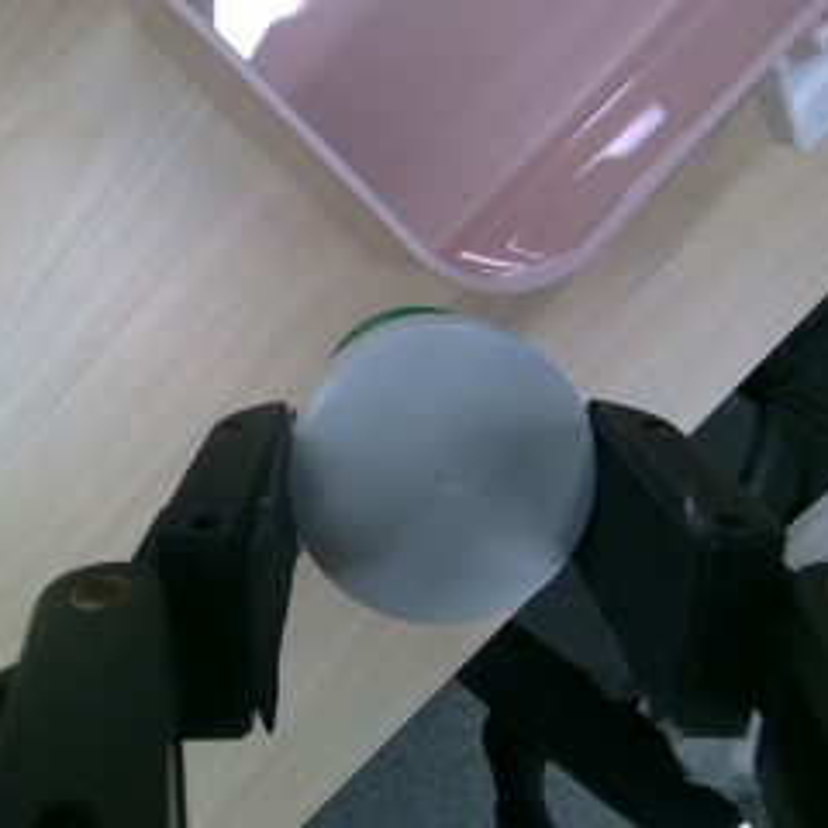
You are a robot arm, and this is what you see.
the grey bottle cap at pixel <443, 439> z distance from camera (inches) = 3.7
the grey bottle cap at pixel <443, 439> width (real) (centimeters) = 4.0
